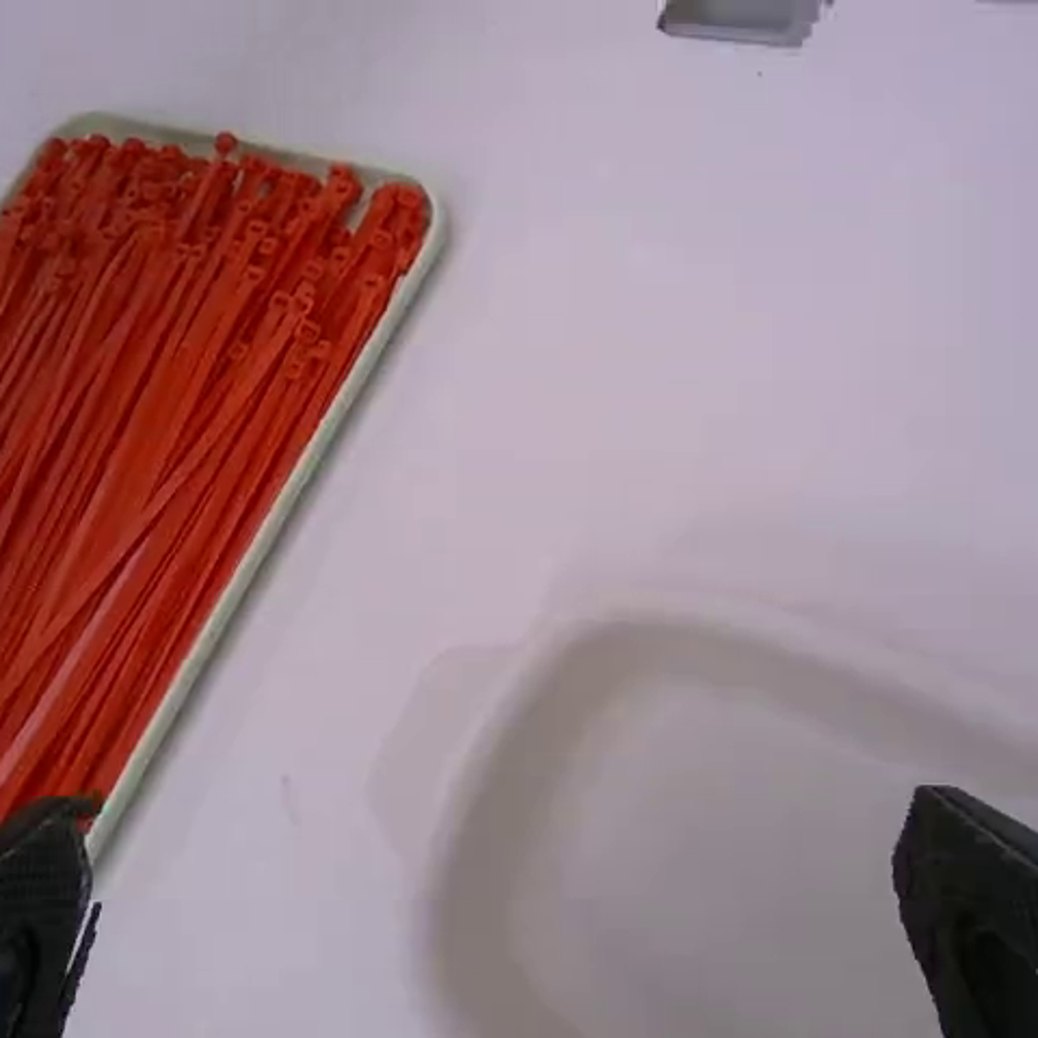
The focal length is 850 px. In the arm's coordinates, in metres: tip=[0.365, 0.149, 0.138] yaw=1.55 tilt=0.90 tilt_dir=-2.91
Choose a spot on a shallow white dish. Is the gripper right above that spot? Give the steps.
Shallow white dish: pixel (729, 822)
Going straight down, the gripper lands at: (680, 871)
Gap right in the image: about 0.015 m
Gap up in the image: about 0.013 m
Image right, in the arm's axes = (cos(yaw), sin(yaw)) = (cos(1.55), sin(1.55)) = (0.021, 1.000)
Image up, in the arm's axes = (-sin(yaw), cos(yaw)) = (-1.000, 0.021)
Move = gap right * image right + gap up * image up = 0.015 * (0.021, 1.000) + 0.013 * (-1.000, 0.021) = (-0.013, 0.015) m
New position = tip + move = (0.365, 0.149) + (-0.013, 0.015) = (0.352, 0.164) m
Distance to move = sqrt((-0.013)^2 + 0.015^2) = 0.01985 m
Lined up (within 0.02 m)? 0.01985 < 0.02, so yes
